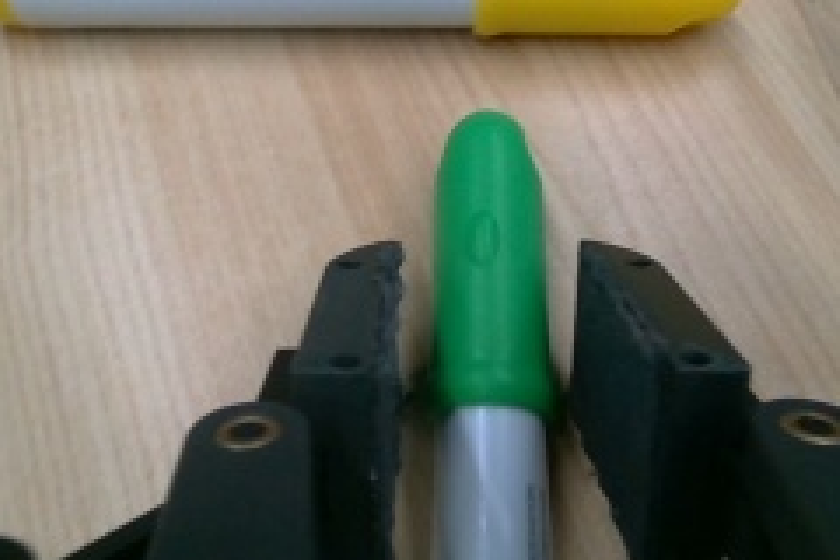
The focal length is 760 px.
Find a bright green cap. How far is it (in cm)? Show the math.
Pixel: (491, 369)
Edges: (435, 264), (544, 264)
Size in the image = 544 - 435 = 109 px
Real size: about 1.3 cm
Depth = focal length * real size / size in the image = 760 * 1.3 / 109 = 9.1 cm
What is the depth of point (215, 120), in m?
0.132
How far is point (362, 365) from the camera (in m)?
0.069
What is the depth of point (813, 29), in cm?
14.2
